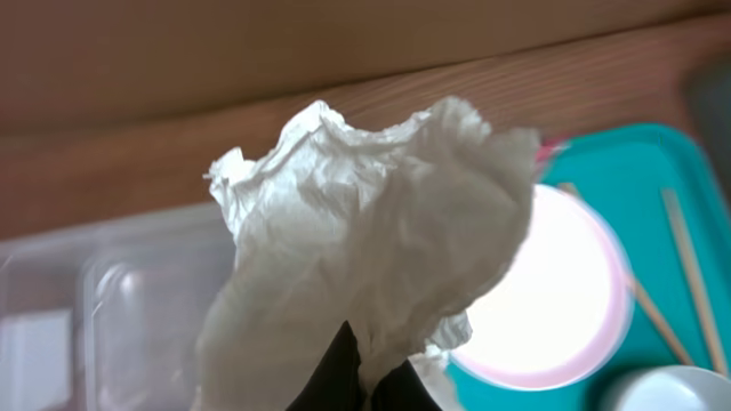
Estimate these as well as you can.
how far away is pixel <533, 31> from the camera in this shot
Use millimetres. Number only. 370
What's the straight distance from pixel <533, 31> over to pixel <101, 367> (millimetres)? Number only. 549
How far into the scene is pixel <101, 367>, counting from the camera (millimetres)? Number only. 367
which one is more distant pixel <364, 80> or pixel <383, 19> pixel <364, 80>
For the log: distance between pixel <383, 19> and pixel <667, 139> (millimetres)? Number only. 304
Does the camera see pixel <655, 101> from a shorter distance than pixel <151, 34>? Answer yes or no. No.
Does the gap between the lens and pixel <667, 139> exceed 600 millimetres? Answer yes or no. No.
